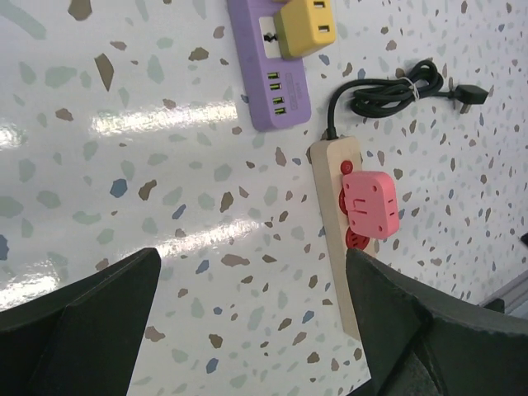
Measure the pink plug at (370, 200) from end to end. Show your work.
Actual size ≈ 6.8 cm
Edge pixels: (366, 171), (377, 239)
Size in the image = sqrt((377 - 366)^2 + (239 - 171)^2) = 69 px
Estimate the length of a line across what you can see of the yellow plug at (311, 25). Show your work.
Actual size ≈ 4.9 cm
Edge pixels: (277, 32), (333, 21)
Size in the image = sqrt((333 - 277)^2 + (32 - 21)^2) = 57 px
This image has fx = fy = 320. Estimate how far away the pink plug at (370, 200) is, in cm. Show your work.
Distance = focal length * actual size / size in the image = 320 * 6.8 / 69 = 31.5 cm
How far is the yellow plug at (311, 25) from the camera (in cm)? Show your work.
Distance = focal length * actual size / size in the image = 320 * 4.9 / 57 = 27.5 cm
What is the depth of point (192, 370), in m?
0.310
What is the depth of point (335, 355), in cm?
40.8
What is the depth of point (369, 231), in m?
0.324
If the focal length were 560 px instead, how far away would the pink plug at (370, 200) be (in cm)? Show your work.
Distance = focal length * actual size / size in the image = 560 * 6.8 / 69 = 55.2 cm
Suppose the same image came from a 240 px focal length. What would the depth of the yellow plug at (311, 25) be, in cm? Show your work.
Distance = focal length * actual size / size in the image = 240 * 4.9 / 57 = 20.6 cm
